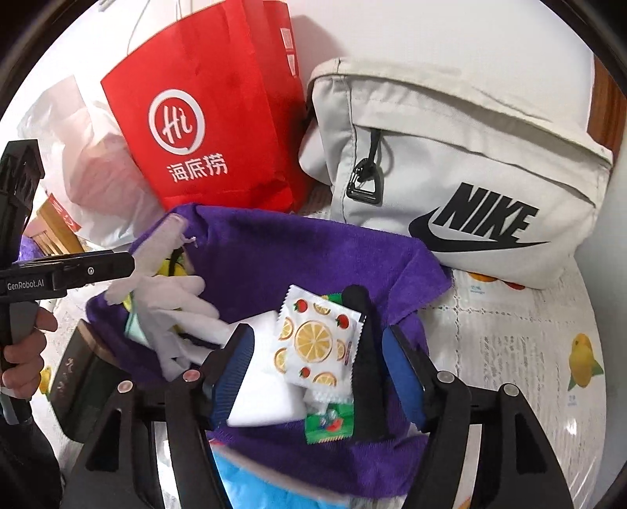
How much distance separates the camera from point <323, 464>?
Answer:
0.117m.
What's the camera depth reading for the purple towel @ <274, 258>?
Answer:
That's 0.256m.
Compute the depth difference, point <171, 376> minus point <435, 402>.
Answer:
I'd say 0.102m.
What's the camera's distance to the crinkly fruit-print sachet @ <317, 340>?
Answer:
0.160m.
